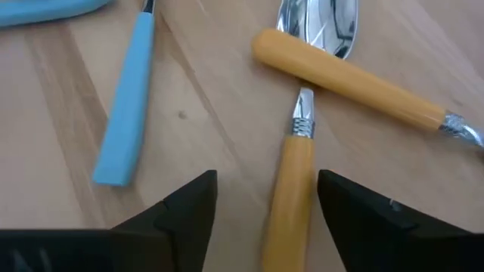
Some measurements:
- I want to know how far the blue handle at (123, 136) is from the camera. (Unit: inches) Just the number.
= 4.2
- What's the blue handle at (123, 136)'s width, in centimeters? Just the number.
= 1.4
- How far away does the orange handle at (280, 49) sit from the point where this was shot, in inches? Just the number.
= 4.7
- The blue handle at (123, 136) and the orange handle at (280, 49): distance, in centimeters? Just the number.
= 8.3
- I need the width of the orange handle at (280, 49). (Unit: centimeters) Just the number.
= 1.5
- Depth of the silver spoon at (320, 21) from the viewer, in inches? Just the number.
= 4.8
